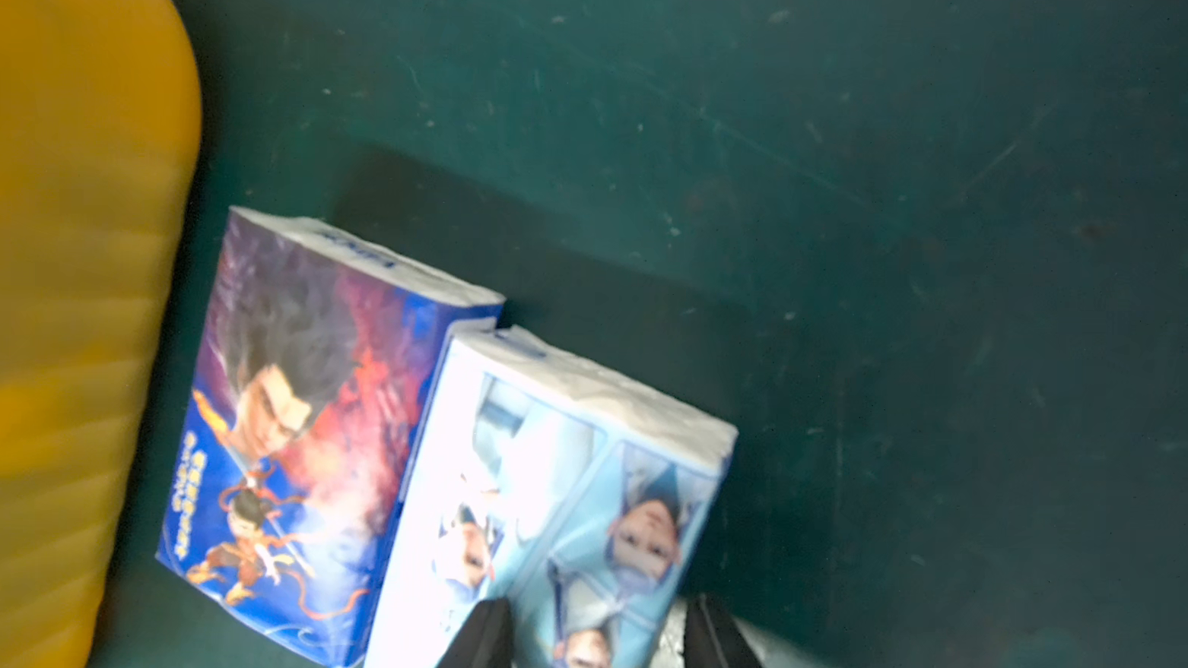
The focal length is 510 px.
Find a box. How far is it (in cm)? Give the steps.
Pixel: (567, 469)
Opposite edges: (400, 522), (661, 623)
Span in the image = √((661 − 400)² + (623 − 522)²) = 280 px
Actual span ≈ 4.9 cm
Distance from the camera = focal length × actual span ÷ span in the image = 510 × 4.9 ÷ 280 = 8.9 cm
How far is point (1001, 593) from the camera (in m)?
0.094
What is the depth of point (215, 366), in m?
0.102
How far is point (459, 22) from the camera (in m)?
0.116
